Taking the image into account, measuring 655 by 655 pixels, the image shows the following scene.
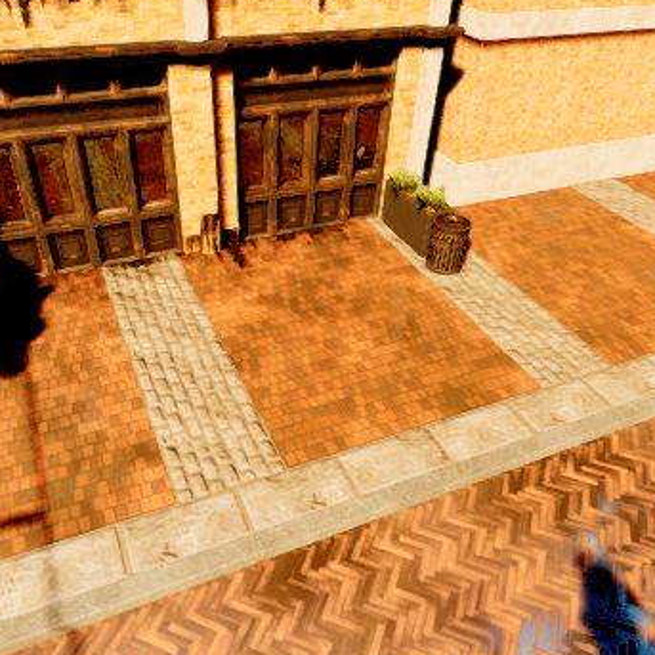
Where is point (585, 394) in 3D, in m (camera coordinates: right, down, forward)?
(3.44, 0.91, 8.32)

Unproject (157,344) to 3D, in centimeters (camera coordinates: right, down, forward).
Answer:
(-242, 25, 856)

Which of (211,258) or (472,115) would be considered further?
(472,115)

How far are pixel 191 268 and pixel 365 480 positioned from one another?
5.08m

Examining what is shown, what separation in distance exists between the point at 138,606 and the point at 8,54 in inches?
266

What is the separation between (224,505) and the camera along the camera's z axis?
6.52 meters

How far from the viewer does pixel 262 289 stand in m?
9.86

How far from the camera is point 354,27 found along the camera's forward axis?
31.5 ft

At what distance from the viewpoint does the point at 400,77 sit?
10.4m

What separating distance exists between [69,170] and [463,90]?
713cm

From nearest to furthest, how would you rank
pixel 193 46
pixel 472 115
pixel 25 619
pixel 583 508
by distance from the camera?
pixel 25 619
pixel 583 508
pixel 193 46
pixel 472 115

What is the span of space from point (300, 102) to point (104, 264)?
167 inches

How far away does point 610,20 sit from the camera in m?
11.6

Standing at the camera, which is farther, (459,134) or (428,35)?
(459,134)

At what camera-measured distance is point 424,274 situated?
412 inches

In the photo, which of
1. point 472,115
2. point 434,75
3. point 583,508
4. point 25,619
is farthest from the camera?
point 472,115

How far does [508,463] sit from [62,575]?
4993 mm

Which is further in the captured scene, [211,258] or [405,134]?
[405,134]

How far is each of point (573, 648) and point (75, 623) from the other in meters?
4.61

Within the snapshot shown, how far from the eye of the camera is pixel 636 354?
9.12 metres

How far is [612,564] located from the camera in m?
6.45

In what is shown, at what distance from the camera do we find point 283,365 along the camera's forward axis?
8.41 m

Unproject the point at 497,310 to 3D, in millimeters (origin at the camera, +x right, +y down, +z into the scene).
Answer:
(2656, -261, 9749)
